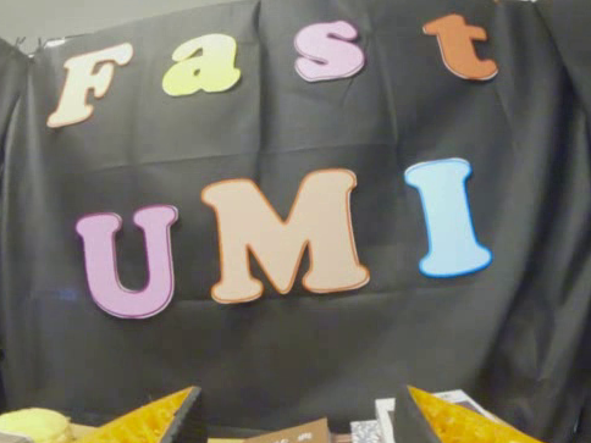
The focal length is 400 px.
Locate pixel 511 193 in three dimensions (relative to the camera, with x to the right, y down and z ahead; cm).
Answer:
(55.3, -8.8, 92.7)

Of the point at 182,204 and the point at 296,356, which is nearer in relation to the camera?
the point at 296,356

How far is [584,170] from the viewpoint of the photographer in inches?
35.19

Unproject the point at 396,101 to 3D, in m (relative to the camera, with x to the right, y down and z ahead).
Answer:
(0.276, -0.383, 1.043)

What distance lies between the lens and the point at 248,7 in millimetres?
1239

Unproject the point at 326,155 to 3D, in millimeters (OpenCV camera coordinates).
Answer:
(79, -196, 1022)

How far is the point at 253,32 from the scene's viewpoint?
119.1cm

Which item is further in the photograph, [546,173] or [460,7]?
[460,7]

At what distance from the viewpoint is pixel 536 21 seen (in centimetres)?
107.0

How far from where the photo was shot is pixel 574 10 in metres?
0.890

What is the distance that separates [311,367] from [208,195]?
555 millimetres

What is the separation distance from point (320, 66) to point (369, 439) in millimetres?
1091

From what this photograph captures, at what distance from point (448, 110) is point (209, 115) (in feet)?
2.232

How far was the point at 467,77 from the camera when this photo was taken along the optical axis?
41.43 inches

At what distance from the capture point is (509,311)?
831mm

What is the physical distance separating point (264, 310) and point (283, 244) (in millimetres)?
187

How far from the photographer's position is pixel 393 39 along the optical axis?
1118 millimetres

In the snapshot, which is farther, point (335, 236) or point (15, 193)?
point (15, 193)

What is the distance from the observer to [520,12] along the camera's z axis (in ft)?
3.617

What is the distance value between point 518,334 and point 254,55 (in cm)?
117.4

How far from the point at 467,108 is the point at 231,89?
0.687m
